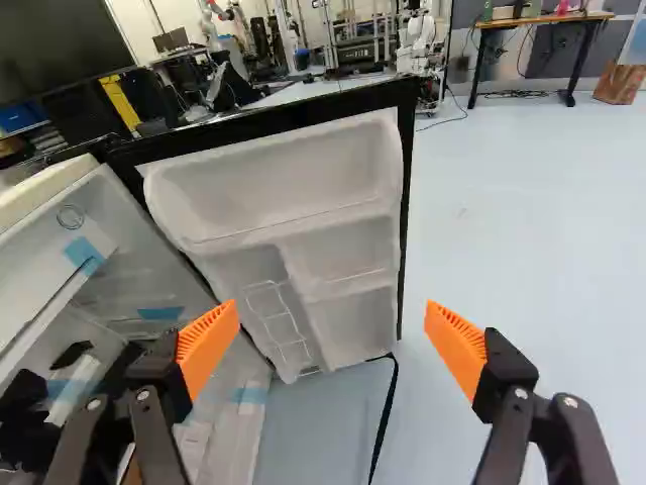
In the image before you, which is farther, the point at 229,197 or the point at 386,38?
the point at 386,38

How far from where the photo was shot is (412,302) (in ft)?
3.292

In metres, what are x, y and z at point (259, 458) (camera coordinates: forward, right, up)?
(0.671, -0.206, -0.578)

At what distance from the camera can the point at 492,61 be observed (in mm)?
2723

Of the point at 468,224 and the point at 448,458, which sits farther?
the point at 468,224

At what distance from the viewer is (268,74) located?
6399 mm

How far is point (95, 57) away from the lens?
2644 mm

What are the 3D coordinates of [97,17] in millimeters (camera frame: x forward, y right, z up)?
(2474, -2601, 2591)

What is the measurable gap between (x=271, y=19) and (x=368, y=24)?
323.9 cm

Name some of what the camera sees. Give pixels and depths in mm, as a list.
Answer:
- door (293, 188): 397 mm

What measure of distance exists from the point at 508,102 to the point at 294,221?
132.23 inches

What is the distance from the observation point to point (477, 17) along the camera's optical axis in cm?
246.3

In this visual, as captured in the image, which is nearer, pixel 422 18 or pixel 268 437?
pixel 268 437

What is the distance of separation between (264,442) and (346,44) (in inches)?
245.71

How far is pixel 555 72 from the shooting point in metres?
2.524

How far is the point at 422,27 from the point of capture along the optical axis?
6.834 ft

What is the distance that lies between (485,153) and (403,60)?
1385mm

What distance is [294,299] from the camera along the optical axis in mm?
545
